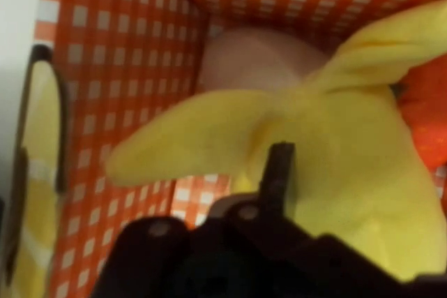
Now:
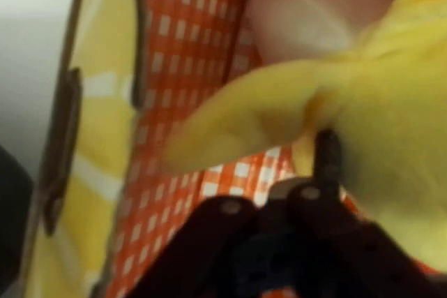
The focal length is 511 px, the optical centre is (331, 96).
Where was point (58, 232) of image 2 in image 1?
[13, 285]
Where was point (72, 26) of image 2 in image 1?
[22, 109]
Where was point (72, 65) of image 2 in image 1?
[23, 144]
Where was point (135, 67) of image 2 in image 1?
[58, 161]
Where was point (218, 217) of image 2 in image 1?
on the gripper
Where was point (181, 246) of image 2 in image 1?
on the gripper
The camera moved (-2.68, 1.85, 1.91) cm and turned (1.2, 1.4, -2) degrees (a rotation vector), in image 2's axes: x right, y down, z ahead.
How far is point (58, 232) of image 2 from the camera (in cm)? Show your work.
Same point in image 1: (13, 285)
Lens distortion: small
Corrected for the turn = (13, 285) rotated by (-1.2, -1.4, 2) degrees = (-14, 289)
Shift in x = -14 - 58 = -72 px
Pixels from centre = -14 - 331 = -345 px
Depth = (focal length · move right - pixels from centre · move ahead) / shift = (511 · (-2.68) - (-345) · 1.91) / (-72) = (-1369.48 - (-658.95)) / (-72) = -710.53 / (-72) = 9.9 cm
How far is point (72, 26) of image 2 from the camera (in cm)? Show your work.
Same point in image 1: (22, 109)
Lens distortion: small
Corrected for the turn = (22, 109) rotated by (-1.2, -1.4, 2) degrees = (4, 109)
Shift in y = 109 - 26 = 83 px
Pixels from centre = 109 - 96 = 13 px
Depth = (focal length · move down - pixels from centre · move ahead) / shift = (511 · 1.85 - 13 · 1.91) / 83 = (945.35 - 24.83) / 83 = 920.52 / 83 = 11.1 cm
